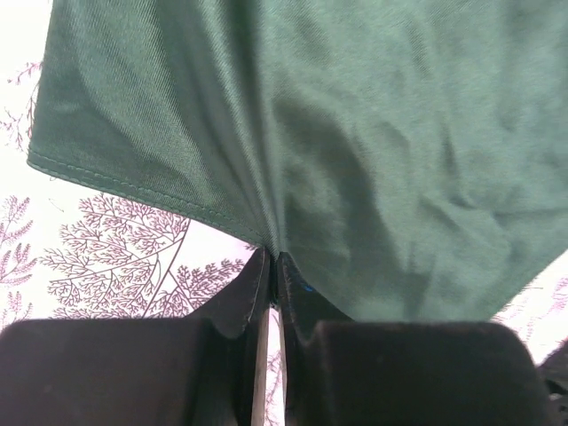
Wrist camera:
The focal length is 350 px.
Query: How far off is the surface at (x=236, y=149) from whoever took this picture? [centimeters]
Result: about 13.6 centimeters
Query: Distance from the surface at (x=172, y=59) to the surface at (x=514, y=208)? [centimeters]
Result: about 15.5 centimeters
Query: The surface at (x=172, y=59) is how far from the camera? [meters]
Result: about 0.123 meters
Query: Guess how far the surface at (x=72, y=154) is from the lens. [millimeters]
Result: about 134 millimeters
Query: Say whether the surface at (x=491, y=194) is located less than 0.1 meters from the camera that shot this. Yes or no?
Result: no
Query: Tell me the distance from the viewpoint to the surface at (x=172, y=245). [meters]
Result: about 0.154 meters
